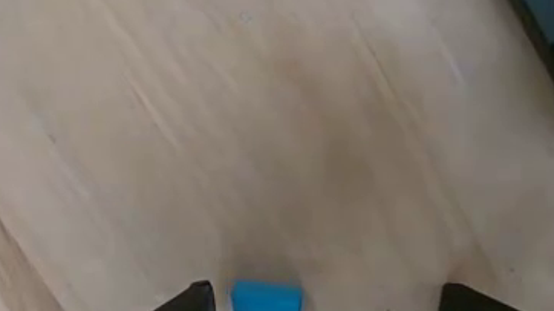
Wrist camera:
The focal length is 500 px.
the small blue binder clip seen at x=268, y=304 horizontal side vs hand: Left
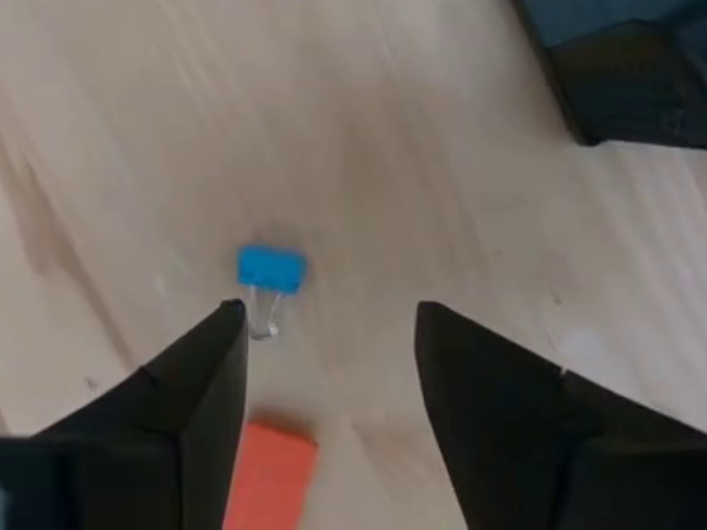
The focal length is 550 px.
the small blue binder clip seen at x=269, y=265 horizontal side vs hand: Left
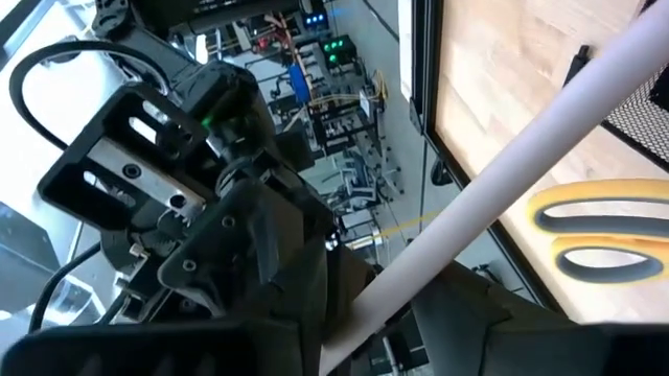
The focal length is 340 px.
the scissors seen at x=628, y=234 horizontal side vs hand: Right
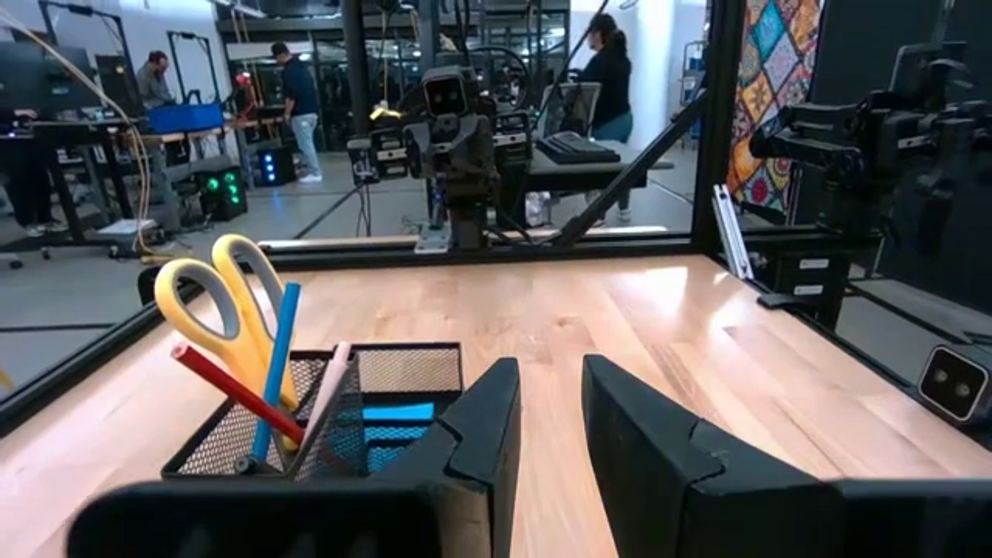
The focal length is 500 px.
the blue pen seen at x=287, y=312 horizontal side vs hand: Left
